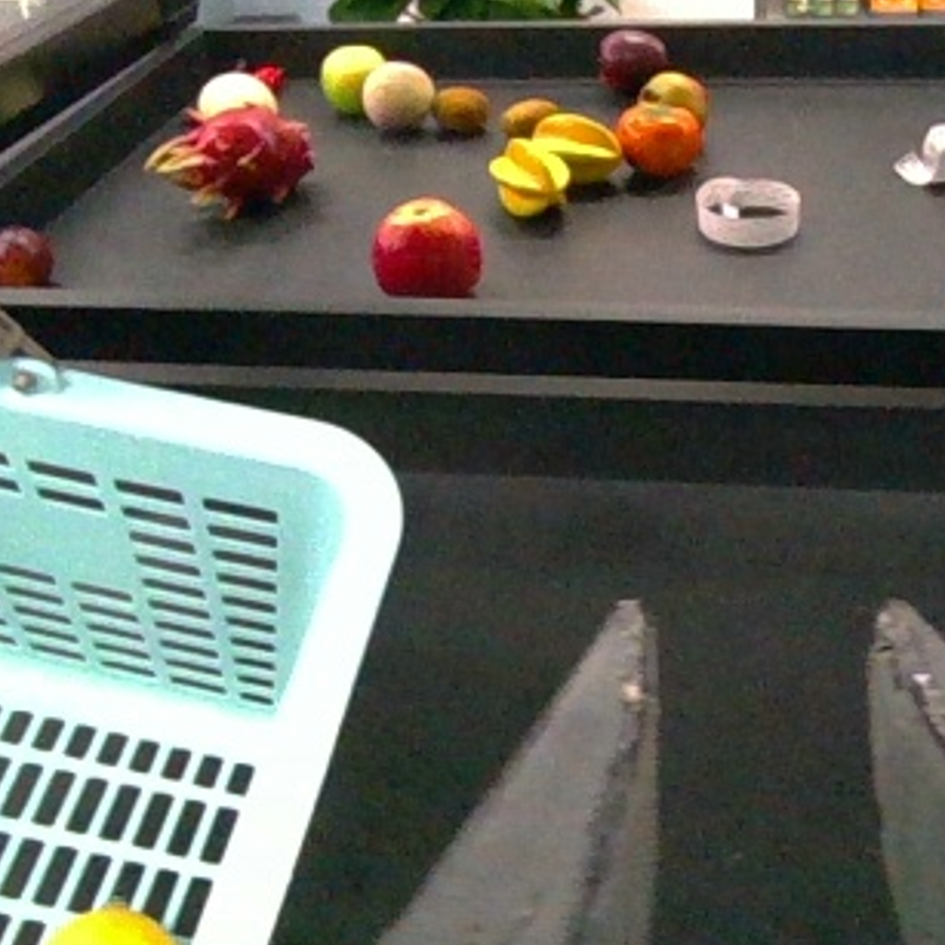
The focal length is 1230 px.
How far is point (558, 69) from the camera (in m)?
1.58
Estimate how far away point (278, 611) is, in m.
0.46
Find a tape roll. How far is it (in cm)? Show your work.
Position in the image: (752, 207)
Opposite edges: (697, 213), (798, 213)
Size in the image = 798 - 697 = 101 px
True size ~ 9.6 cm
Distance = focal length * true size / size in the image = 1230 * 9.6 / 101 = 116.9 cm
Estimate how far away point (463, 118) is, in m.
1.41
